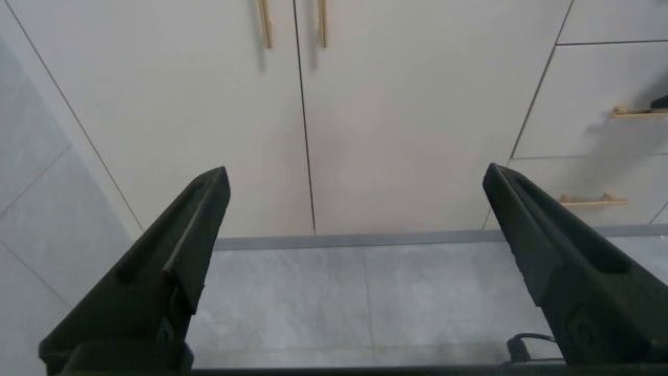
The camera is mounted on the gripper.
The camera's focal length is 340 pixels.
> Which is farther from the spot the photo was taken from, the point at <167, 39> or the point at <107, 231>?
The point at <107, 231>.
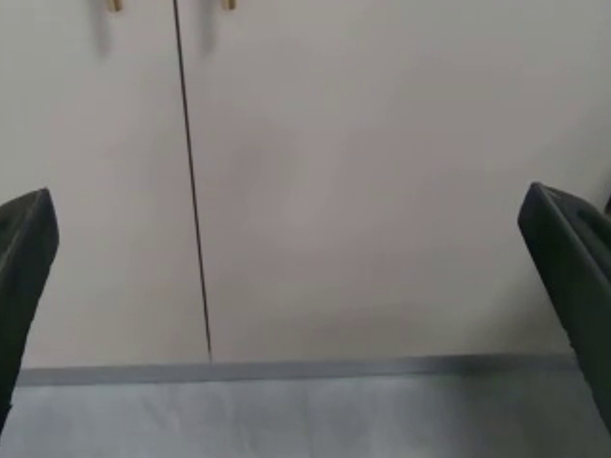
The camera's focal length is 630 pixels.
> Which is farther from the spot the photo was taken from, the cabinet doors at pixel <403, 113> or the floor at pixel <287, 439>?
The floor.
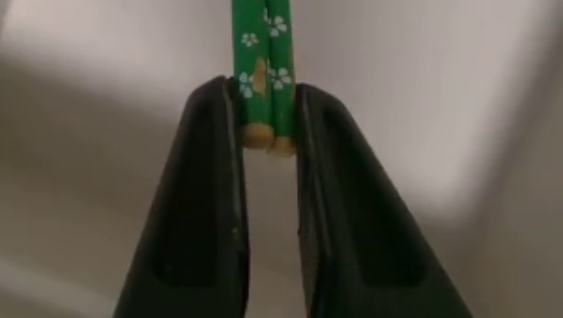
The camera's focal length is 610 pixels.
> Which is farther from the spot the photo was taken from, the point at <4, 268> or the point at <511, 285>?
The point at <511, 285>.
